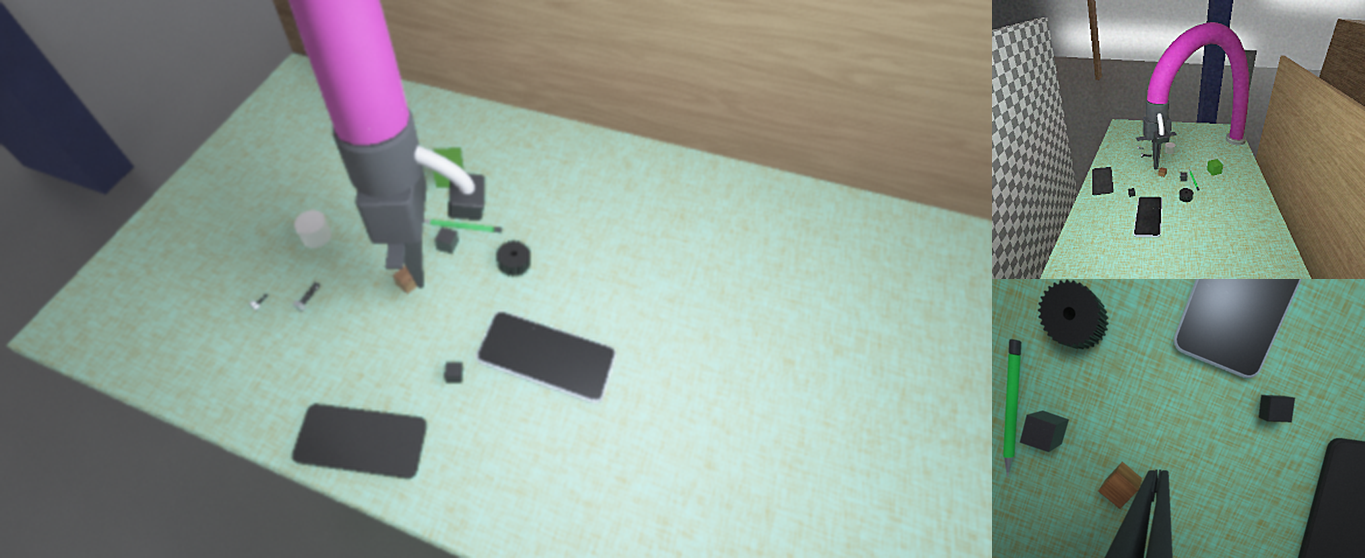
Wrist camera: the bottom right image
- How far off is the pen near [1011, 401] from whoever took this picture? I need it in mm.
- The camera is 193 mm from the pen near [1011, 401].
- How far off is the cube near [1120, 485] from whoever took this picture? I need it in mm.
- The camera is 192 mm from the cube near [1120, 485].
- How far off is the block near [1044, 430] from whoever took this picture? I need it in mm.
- The camera is 182 mm from the block near [1044, 430].
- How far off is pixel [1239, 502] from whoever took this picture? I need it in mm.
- The camera is 224 mm from pixel [1239, 502].
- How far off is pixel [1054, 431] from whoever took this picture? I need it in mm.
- The camera is 183 mm from pixel [1054, 431].
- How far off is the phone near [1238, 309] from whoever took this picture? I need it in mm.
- The camera is 185 mm from the phone near [1238, 309].
